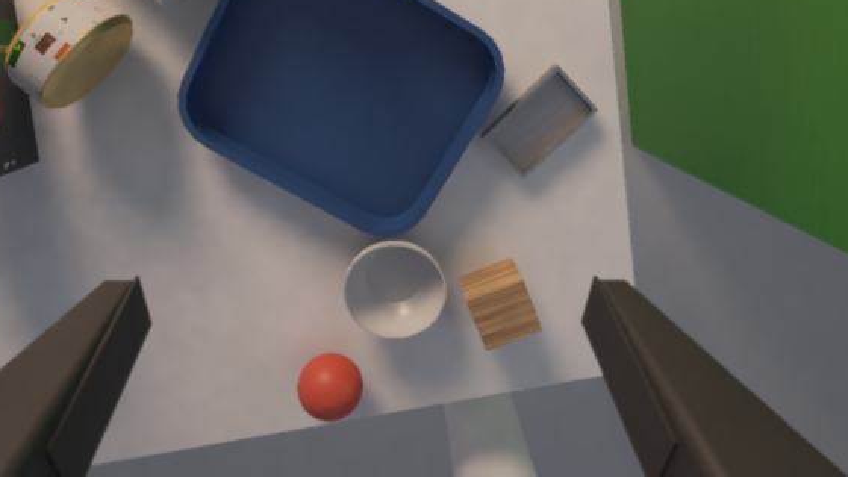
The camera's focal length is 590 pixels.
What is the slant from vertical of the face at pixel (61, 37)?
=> About 68 degrees.
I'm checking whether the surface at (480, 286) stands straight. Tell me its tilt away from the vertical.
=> About 1 degree.
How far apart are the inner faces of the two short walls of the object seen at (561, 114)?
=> About 7.2 cm.
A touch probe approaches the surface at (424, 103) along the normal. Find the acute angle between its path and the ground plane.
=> About 90 degrees.
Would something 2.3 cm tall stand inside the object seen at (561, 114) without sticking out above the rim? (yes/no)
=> No.
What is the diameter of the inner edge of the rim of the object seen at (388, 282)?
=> About 8.0 cm.
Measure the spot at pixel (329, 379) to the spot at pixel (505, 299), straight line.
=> About 15.7 cm.
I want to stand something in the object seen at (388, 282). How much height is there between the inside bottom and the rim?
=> About 3.1 cm.
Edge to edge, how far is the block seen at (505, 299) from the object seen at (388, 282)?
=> About 1.5 cm.
